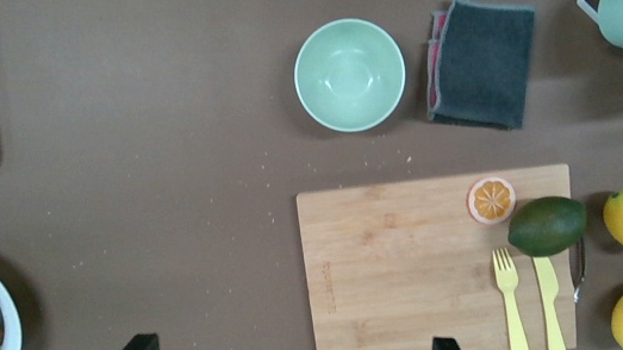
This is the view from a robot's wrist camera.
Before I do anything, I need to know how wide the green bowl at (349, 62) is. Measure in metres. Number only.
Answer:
0.120
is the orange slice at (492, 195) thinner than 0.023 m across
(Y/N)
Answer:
N
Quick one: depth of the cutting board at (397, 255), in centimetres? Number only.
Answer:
56.5
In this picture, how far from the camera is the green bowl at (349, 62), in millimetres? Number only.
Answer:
534
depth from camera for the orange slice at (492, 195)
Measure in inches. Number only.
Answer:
21.6
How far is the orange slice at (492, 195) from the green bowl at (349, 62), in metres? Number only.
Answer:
0.231
